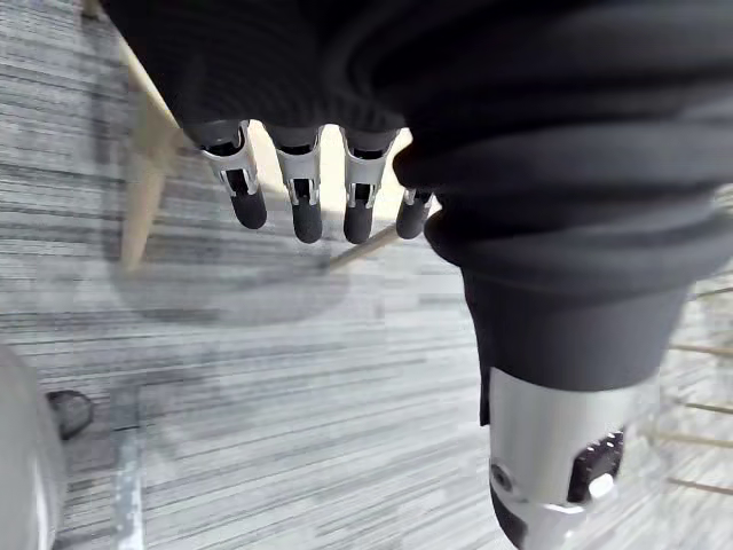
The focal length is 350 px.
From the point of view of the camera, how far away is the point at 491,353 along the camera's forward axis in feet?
0.27

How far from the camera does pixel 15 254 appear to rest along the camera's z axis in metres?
0.44

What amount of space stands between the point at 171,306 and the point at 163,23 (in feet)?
1.67

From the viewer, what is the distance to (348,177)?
0.490 feet

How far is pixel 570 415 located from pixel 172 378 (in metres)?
0.57

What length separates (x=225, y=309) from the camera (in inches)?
22.11

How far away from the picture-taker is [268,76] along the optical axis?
0.10m

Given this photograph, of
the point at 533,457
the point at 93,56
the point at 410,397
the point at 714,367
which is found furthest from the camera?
the point at 714,367

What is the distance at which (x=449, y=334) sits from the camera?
31.54 inches

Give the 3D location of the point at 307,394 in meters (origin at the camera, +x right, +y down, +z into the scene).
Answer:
(-0.121, 0.194, 0.613)

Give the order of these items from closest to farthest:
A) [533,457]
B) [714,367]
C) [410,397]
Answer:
[533,457] → [410,397] → [714,367]

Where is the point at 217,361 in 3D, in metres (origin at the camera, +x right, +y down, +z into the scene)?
(-0.250, 0.120, 0.546)

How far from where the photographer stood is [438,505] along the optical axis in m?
0.73

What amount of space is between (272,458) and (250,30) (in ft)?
1.99

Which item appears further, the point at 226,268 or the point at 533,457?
the point at 226,268

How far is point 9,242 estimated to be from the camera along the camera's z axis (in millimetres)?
440

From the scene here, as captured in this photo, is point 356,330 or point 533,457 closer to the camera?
point 533,457

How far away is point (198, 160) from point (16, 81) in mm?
240

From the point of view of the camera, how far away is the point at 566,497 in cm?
8.4

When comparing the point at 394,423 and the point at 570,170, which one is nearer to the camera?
the point at 570,170

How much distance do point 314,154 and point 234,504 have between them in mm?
581

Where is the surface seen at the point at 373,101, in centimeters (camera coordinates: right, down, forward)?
(0.0, -4.1, 7.8)

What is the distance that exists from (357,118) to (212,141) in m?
0.06
